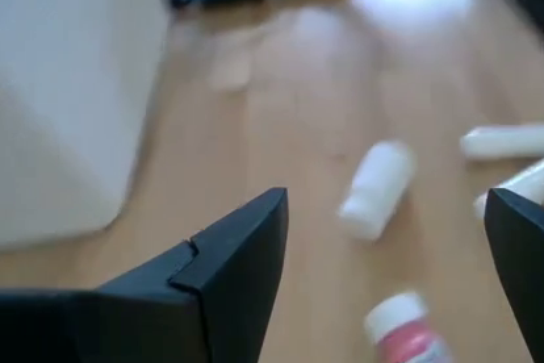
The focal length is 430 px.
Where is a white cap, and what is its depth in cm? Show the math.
Location: (402, 308)
Endpoints: (366, 329), (420, 299)
Apparent span = √((420 - 366)² + (329 - 299)²) = 62 px
True span ≈ 4.0 cm
Distance from the camera = focal length · true span / apparent span = 430 · 4.0 / 62 = 27.7 cm
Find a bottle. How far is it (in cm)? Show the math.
Location: (388, 165)
Endpoints: (353, 234), (401, 142)
Apparent span = √((401 - 353)² + (234 - 142)²) = 104 px
True span ≈ 8.4 cm
Distance from the camera = focal length · true span / apparent span = 430 · 8.4 / 104 = 34.7 cm
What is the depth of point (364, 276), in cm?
32.0
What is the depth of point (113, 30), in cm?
39.6
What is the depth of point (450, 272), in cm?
31.6
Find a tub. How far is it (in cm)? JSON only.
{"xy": [40, 16], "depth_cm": 28.2}
